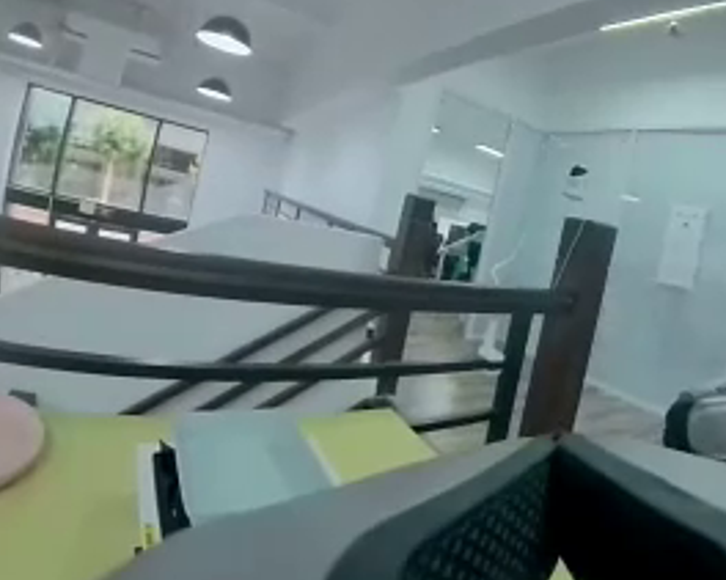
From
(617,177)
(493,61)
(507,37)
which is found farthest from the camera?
(493,61)

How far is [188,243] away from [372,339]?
1.27 metres

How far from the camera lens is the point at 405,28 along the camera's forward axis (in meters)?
3.02

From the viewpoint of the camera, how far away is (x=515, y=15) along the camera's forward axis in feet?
5.65

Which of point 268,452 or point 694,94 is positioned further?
point 694,94

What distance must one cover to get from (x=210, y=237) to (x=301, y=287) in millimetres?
1654

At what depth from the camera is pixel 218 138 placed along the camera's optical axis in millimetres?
7620

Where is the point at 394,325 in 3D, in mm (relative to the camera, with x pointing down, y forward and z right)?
(237, 2848, 201)

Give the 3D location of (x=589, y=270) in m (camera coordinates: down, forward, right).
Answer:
(-0.052, 1.350, 0.802)

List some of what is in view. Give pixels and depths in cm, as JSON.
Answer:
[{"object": "pan", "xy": [246, 465], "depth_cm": 58.8}]

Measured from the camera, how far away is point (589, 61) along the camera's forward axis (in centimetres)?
347.1

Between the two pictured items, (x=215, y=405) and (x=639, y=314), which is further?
(x=639, y=314)

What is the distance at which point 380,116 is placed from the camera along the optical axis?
399.1 cm

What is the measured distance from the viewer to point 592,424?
283.7 cm

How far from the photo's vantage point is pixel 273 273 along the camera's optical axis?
96.8 cm

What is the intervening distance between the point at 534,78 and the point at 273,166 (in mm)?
5254

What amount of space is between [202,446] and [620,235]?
3.65m

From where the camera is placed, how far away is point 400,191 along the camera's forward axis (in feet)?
12.86
